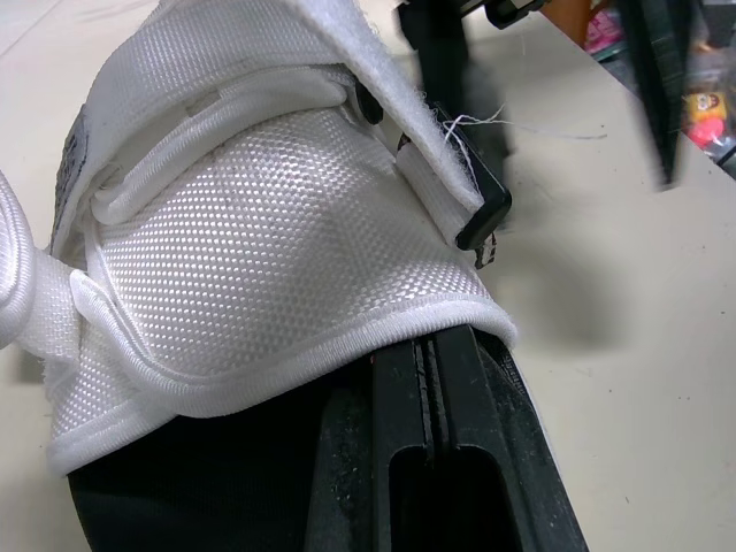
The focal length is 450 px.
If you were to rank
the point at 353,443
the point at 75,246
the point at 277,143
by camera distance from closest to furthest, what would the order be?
the point at 353,443, the point at 277,143, the point at 75,246

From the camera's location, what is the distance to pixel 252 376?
76 millimetres

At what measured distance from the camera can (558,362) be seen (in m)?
0.107

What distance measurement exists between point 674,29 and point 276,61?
0.078 meters

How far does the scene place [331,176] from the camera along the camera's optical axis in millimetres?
81

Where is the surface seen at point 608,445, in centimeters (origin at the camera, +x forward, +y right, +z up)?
(9.3, 5.0, -3.5)

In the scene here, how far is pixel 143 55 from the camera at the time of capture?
8.8cm

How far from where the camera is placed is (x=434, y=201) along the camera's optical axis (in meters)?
0.090

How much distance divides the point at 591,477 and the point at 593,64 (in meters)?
0.190

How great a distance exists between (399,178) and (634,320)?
70mm

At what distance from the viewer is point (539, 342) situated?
0.365 ft

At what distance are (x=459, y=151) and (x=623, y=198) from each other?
83 mm

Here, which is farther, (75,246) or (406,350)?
(75,246)

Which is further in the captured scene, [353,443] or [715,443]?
[715,443]

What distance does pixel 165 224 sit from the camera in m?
0.090

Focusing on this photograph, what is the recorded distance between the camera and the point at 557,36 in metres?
0.231

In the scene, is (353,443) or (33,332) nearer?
(353,443)

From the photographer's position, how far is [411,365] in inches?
2.56

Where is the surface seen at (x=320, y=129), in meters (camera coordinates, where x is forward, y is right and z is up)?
(0.088, -0.010, 0.029)

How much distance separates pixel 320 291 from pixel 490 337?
0.031 metres

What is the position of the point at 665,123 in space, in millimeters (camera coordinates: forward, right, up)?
(90, 60, 31)

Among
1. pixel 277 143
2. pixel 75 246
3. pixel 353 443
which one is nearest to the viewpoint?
pixel 353 443

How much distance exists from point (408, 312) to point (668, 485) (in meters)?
0.065
